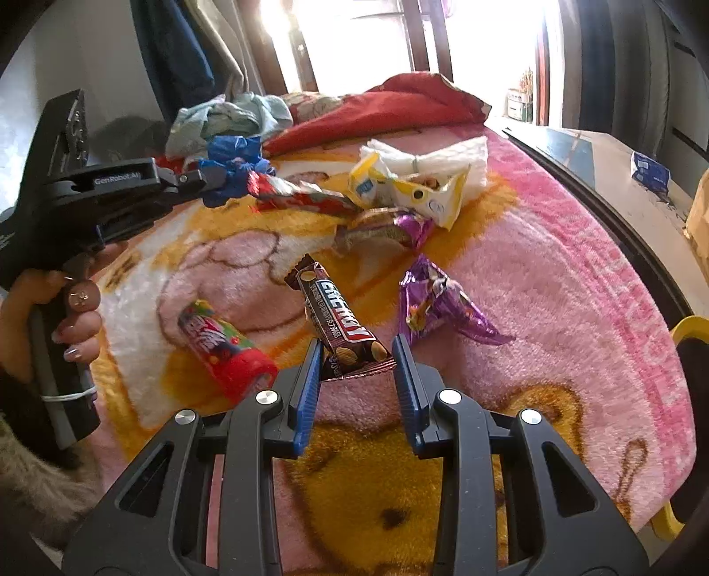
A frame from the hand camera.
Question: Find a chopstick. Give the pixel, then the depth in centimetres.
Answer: not in the image

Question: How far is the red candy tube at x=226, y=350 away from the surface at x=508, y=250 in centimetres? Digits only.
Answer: 20.9

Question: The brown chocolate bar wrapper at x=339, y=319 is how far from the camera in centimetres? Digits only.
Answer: 12.1

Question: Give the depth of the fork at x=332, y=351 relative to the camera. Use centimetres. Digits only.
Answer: not in frame

